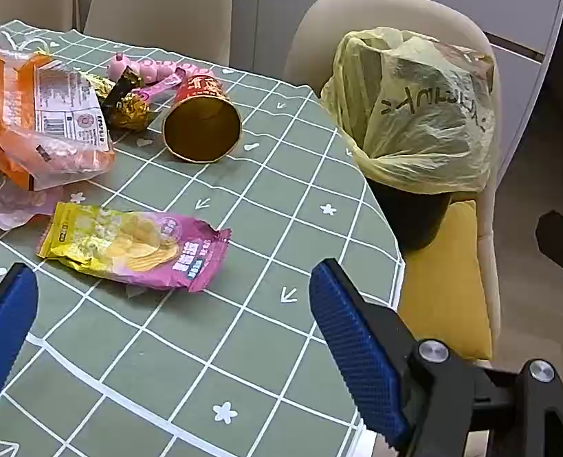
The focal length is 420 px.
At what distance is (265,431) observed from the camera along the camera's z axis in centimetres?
22.8

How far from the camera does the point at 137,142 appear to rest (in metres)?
0.391

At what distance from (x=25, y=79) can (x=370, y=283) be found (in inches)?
13.84

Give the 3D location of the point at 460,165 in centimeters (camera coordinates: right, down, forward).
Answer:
(20.9, -6.4, 45.3)

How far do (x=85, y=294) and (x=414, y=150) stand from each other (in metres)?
0.375

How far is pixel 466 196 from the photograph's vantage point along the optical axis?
71.4cm

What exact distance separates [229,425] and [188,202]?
7.49 inches

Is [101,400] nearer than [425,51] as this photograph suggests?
Yes

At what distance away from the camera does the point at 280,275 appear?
31.2cm

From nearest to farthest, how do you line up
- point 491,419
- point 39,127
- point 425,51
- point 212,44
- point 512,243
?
point 491,419
point 39,127
point 425,51
point 212,44
point 512,243

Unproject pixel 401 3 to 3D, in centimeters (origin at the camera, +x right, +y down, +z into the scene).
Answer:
(21.0, -34.1, 58.7)

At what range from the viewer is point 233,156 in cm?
40.0

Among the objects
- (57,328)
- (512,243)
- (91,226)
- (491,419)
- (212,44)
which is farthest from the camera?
(512,243)

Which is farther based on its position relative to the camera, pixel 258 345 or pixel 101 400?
pixel 258 345

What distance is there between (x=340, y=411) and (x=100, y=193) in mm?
258

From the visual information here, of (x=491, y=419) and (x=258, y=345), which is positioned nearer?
(x=491, y=419)

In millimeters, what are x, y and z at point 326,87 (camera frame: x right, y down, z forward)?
(69, -197, 578)

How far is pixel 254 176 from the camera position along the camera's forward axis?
383 millimetres

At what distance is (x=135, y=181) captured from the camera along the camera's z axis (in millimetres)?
353

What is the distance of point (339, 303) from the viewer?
0.107 metres

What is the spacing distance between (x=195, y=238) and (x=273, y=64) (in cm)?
100.3

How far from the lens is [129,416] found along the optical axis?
0.702 ft

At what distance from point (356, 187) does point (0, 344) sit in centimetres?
35.3
